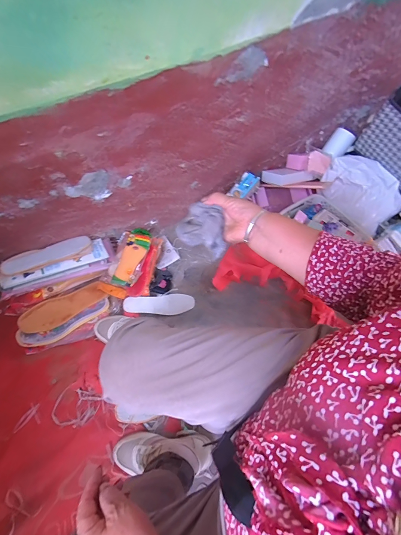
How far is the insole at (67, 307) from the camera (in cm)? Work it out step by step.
Edges: (17, 325), (103, 282)
Real span ≈ 27.9 cm
Apparent span = √((103 - 17)² + (325 - 282)²) = 96 px
Focal length ≈ 270 px
Distance = focal length · real span / apparent span = 270 · 27.9 / 96 = 78.5 cm
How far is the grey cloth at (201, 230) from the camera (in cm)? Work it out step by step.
Edges: (178, 223), (227, 247)
Real span ≈ 9.9 cm
Apparent span = √((227 - 178)² + (247 - 223)²) = 55 px
Distance = focal length · real span / apparent span = 270 · 9.9 / 55 = 48.6 cm
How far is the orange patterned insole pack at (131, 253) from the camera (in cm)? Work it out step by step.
Edges: (144, 229), (120, 285)
Real span ≈ 19.8 cm
Apparent span = √((144 - 120)² + (285 - 229)²) = 61 px
Distance = focal length · real span / apparent span = 270 · 19.8 / 61 = 87.6 cm
